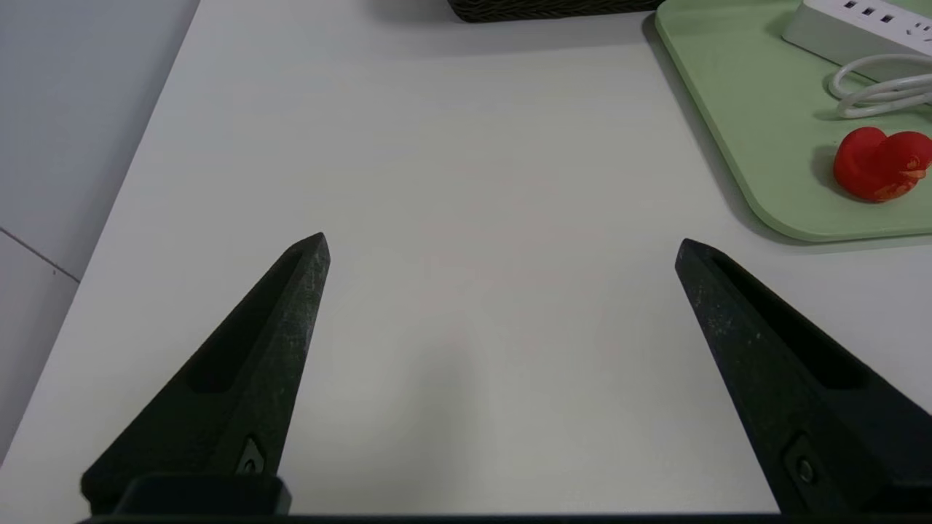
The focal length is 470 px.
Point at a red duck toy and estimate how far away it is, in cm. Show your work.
Position in the image: (882, 162)
Edge pixels: (878, 202), (886, 134)
Span in pixels = √((886 - 878)² + (202 - 134)²) = 68 px
Real span ≈ 4.2 cm
Depth = focal length × real span / span in pixels = 470 × 4.2 / 68 = 29.0 cm
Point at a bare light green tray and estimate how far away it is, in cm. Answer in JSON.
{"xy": [755, 78], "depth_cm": 36.7}
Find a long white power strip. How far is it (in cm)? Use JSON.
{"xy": [846, 30], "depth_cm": 35.8}
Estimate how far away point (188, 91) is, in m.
0.394
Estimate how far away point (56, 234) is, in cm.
29.8
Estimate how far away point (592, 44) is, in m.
0.405
